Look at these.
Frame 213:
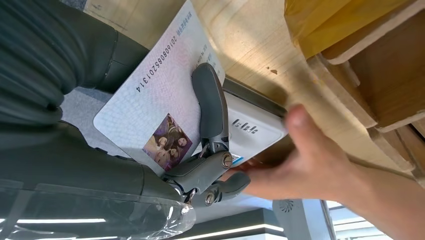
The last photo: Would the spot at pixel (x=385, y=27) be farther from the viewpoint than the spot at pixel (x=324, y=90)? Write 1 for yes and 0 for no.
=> 0
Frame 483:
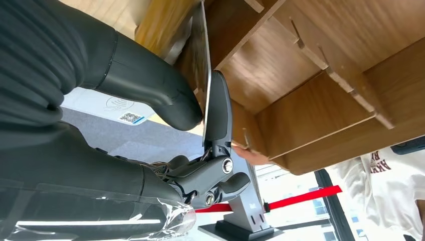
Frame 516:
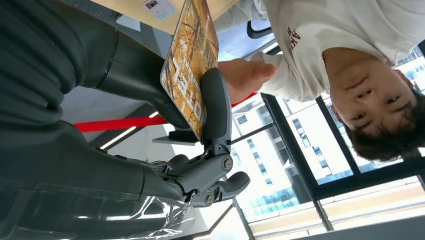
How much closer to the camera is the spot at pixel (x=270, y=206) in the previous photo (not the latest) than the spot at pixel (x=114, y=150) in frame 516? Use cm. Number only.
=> 187.4
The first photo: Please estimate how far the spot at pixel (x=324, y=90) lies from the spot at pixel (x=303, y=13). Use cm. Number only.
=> 10.5
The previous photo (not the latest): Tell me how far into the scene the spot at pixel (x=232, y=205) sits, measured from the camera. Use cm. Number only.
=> 119.0
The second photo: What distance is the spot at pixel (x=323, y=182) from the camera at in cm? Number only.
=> 281.9
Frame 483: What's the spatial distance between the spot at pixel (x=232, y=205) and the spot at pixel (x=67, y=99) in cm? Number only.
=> 110.3
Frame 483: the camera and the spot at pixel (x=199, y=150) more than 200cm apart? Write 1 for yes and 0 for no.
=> 1
